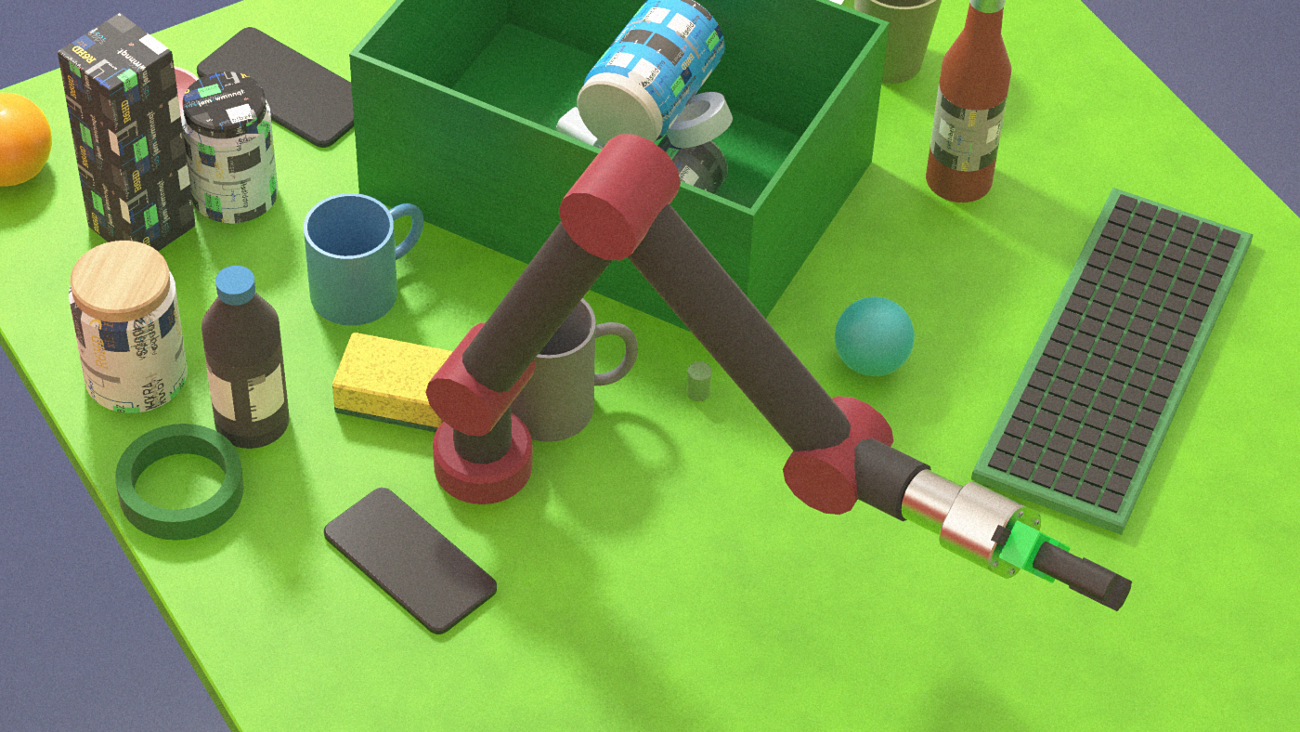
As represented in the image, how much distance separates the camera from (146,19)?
3956 millimetres

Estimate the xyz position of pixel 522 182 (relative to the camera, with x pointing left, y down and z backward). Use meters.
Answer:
(0.108, -0.154, -2.415)

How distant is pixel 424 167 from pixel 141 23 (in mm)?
1597

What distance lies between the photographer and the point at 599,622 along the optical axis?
7.371ft

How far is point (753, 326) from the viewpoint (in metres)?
2.074

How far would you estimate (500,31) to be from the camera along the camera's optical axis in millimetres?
2675

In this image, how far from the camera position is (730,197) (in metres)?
2.544

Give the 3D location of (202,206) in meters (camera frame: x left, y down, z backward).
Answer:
(0.390, -0.139, -2.499)

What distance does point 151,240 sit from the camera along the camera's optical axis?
247.0 centimetres

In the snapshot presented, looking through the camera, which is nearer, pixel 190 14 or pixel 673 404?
pixel 673 404

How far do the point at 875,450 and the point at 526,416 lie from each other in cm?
34.1

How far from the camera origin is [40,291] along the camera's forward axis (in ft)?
8.050

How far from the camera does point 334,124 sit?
8.469 feet

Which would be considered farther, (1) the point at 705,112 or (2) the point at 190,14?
(2) the point at 190,14

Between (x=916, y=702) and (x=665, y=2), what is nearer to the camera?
(x=916, y=702)

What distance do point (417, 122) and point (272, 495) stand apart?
0.347m

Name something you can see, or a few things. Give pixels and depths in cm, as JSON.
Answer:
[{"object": "keyboard", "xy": [1113, 360], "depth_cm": 241.7}]

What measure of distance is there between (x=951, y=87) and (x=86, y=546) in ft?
4.504
